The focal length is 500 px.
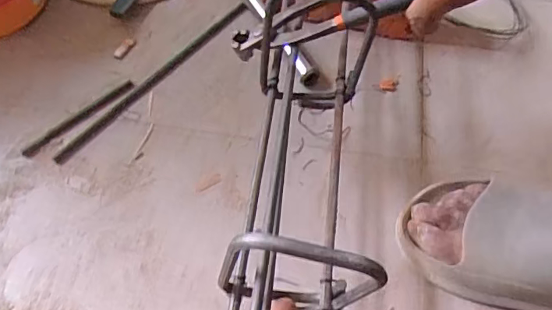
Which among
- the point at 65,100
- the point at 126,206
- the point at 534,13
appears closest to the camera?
the point at 126,206

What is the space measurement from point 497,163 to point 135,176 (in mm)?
383

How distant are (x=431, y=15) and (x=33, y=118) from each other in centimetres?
42.6

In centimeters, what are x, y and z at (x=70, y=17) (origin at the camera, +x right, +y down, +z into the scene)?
(-26.2, -17.5, 64.2)

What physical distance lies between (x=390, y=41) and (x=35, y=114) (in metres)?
0.421

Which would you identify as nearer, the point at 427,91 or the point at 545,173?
the point at 545,173

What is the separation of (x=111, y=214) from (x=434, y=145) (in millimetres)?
344

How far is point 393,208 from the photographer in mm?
505

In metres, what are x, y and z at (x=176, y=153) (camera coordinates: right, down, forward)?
(-0.105, -0.002, 0.533)

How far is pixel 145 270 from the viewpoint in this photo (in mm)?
467

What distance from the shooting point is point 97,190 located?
0.511 m

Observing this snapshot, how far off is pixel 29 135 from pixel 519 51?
0.579 m

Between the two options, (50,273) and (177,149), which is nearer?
(50,273)

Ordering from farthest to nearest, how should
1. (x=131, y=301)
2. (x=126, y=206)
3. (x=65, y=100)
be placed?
(x=65, y=100), (x=126, y=206), (x=131, y=301)

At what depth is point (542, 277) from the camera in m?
0.413

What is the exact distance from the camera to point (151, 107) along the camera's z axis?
22.12 inches

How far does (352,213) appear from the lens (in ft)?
1.642

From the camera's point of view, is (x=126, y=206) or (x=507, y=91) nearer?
(x=126, y=206)

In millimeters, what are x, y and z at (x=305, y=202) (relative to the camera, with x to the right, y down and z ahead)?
(30, 48, 515)

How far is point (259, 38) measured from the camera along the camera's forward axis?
44.1 cm

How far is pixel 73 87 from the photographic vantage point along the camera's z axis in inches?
22.81

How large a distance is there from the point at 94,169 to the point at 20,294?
138 mm

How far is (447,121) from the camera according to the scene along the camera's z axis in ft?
1.867
